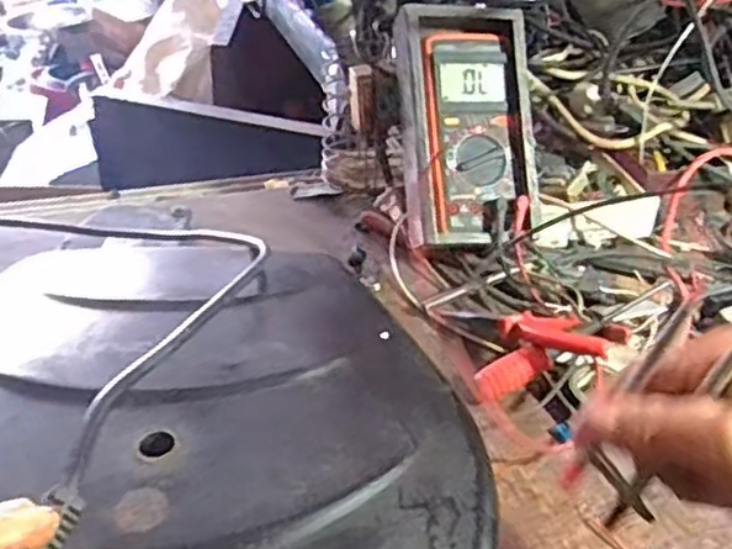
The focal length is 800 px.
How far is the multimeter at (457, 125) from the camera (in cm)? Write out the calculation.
Edge pixels: (456, 5), (475, 247)
Real size ≈ 21.0 cm
Size in the image = √((475 - 456)² + (247 - 5)²) = 243 px
Depth = focal length · real size / size in the image = 800 · 21.0 / 243 = 69.1 cm
